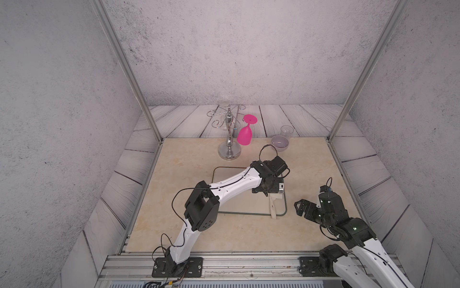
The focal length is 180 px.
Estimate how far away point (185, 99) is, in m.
1.06
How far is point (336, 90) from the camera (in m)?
1.01
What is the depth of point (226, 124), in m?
0.98
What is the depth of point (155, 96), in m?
1.03
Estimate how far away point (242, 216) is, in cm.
88.7
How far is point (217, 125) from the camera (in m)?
0.90
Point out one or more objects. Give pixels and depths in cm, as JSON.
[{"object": "purple translucent bowl", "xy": [279, 143], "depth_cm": 116.7}, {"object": "silver metal cup rack", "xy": [230, 149], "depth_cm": 115.2}, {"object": "clear plastic cup", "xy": [287, 130], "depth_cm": 121.7}, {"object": "pink plastic goblet", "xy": [244, 137], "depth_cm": 103.5}, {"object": "right aluminium frame post", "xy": [374, 65], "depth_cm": 87.7}]
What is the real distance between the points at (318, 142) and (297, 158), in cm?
21.3
